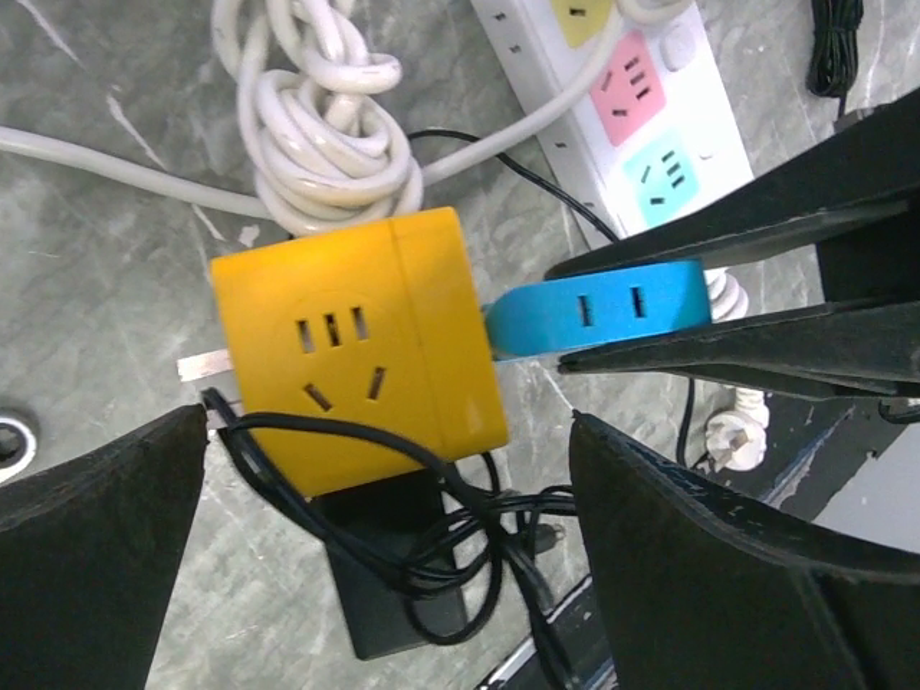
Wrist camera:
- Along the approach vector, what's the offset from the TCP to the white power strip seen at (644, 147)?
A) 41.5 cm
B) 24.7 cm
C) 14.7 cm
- C) 14.7 cm
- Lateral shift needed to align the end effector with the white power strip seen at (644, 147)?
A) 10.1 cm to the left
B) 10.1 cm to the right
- B) 10.1 cm to the right
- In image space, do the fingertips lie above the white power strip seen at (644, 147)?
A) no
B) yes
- A) no
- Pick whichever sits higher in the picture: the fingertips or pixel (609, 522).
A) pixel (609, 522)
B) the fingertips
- B) the fingertips
